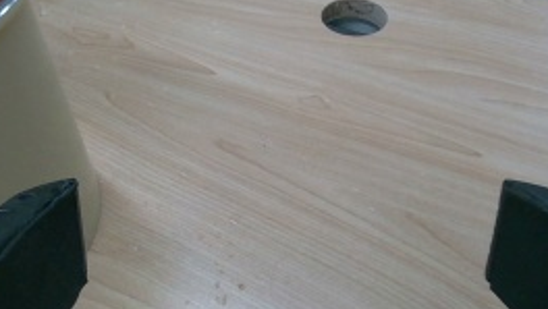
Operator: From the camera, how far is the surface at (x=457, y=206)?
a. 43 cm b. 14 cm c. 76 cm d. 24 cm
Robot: d
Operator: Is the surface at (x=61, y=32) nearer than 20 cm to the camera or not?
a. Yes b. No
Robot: b
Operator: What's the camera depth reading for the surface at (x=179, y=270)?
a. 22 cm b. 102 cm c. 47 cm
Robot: a
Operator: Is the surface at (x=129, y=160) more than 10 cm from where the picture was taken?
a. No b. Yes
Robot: b
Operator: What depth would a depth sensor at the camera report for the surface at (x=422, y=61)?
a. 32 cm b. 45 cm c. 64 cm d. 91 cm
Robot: a
